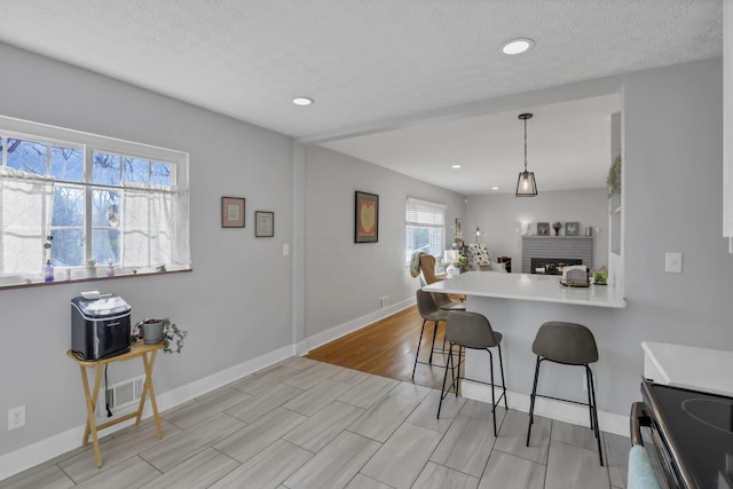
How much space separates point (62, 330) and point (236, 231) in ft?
4.76

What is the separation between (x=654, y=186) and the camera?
2.22 meters

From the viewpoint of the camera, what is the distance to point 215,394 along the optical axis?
3.03 meters

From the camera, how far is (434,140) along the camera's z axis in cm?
410

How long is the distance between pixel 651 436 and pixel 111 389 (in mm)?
2975

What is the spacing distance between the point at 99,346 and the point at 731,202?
3.09 meters

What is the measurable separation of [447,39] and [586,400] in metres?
2.56

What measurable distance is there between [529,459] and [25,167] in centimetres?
347

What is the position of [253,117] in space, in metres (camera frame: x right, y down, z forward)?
(-1.03, -1.16, 3.22)

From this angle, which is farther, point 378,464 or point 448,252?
point 448,252

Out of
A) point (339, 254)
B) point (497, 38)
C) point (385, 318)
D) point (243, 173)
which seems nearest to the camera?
point (497, 38)

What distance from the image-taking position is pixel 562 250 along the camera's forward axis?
848cm

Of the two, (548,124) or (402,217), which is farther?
(402,217)

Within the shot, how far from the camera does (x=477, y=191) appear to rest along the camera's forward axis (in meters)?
8.83

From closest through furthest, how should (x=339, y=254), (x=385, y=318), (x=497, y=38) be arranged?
(x=497, y=38), (x=339, y=254), (x=385, y=318)

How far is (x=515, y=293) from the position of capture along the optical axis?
2.56m

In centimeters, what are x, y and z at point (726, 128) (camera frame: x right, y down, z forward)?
(135, -43, 133)

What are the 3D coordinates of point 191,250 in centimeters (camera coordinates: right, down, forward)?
(-145, 5, 294)

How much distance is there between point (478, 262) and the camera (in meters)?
8.50

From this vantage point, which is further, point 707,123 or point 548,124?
point 548,124

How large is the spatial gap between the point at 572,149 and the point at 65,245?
17.0 ft

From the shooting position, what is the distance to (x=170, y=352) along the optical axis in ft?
8.82

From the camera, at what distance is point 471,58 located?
2.14 meters
